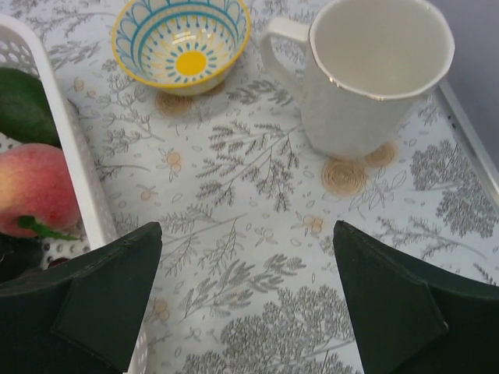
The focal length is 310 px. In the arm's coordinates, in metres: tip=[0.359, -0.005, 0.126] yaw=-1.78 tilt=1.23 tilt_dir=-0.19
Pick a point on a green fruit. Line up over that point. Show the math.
Green fruit: at (26, 121)
Spot straight below the gripper: (256, 261)
Error right in the picture: about -0.187 m
Error up in the picture: about 0.105 m
Picture right, in the arm's axes = (cos(yaw), sin(yaw)) = (cos(-1.78), sin(-1.78)) = (-0.208, -0.978)
Picture up, in the arm's axes = (-sin(yaw), cos(yaw)) = (0.978, -0.208)
Move = error right * picture right + error up * picture up = -0.187 * (-0.208, -0.978) + 0.105 * (0.978, -0.208) = (0.142, 0.161) m
New position = tip + move = (0.359, -0.005) + (0.142, 0.161) = (0.501, 0.156) m
Length of the move = sqrt(0.142^2 + 0.161^2) = 0.215 m
Lined up before moving (within 0.02 m)? 0.215 >= 0.02, so no
